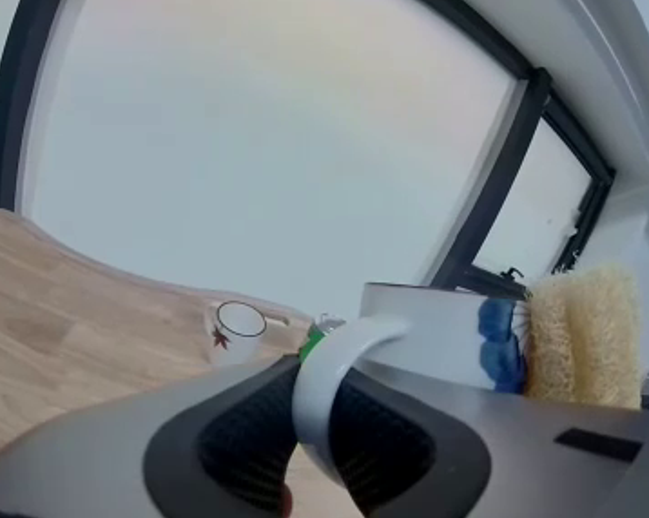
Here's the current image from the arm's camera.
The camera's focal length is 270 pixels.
Operator: Measure the straight-line distance from the spot at x=71, y=171 to the cup near x=439, y=330.
Robot: The cup near x=439, y=330 lies at a distance from the spot at x=71, y=171 of about 101.9 centimetres.
Operator: Measure the straight-line distance from the spot at x=515, y=234 to the spot at x=156, y=319.
Robot: The spot at x=156, y=319 lies at a distance from the spot at x=515, y=234 of about 132.6 centimetres.
Operator: Measure the straight-line distance from the spot at x=80, y=335 to the spot at x=232, y=6.
Robot: The spot at x=232, y=6 lies at a distance from the spot at x=80, y=335 of about 85.1 centimetres.
Operator: Measure the straight-line distance from the spot at x=530, y=172 to the spot at x=530, y=129.
Robot: The spot at x=530, y=129 lies at a distance from the spot at x=530, y=172 of about 19.4 centimetres.
Operator: distance from camera to the cup near x=439, y=330?
Robot: In camera coordinates, the cup near x=439, y=330 has a depth of 10.5 centimetres.
Operator: How do the spot at x=232, y=6 and the spot at x=530, y=129 compare, which is closer to the camera?
Robot: Measured from the camera, the closer of the spot at x=232, y=6 and the spot at x=530, y=129 is the spot at x=232, y=6.
